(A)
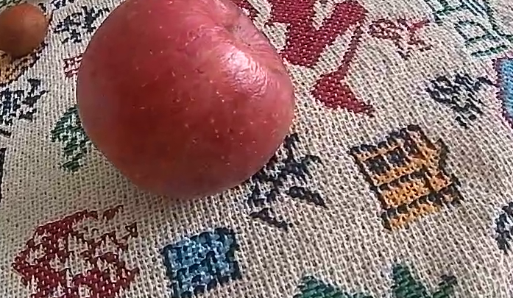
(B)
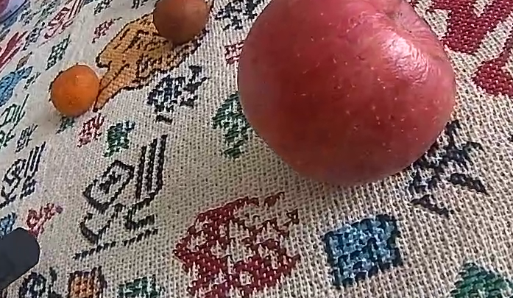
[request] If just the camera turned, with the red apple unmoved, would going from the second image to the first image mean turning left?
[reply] No.
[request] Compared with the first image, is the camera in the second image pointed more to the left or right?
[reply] Left.
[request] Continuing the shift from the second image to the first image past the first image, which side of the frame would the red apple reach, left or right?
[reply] Left.
